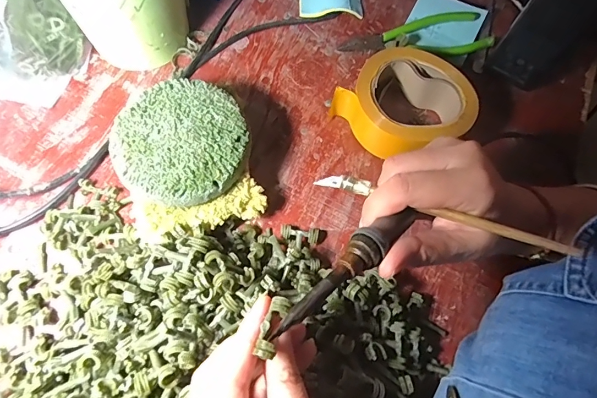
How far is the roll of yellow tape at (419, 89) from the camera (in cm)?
37.0
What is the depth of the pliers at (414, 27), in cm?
41.8
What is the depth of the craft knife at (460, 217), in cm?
24.3
